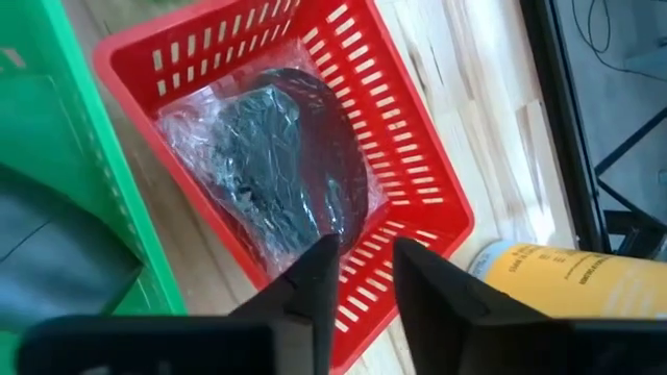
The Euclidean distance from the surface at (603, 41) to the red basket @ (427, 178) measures 256.8 centimetres.
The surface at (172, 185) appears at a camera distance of 16.4 centimetres.
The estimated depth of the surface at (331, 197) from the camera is 17.0 centimetres.
